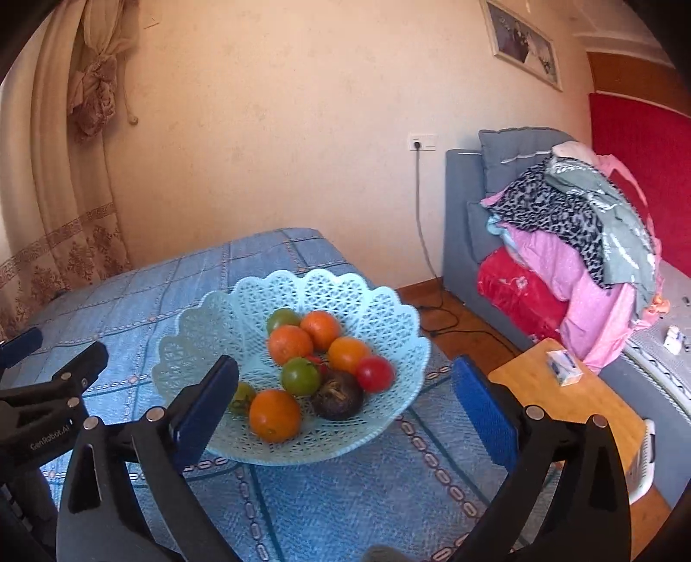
the green fruit near (301, 377) width estimate: 1.1 inches
the pale blue lattice basket/the green fruit near (301, 377) closer to camera: the green fruit
the orange fruit near (274, 410) distance from lens: 6.2 inches
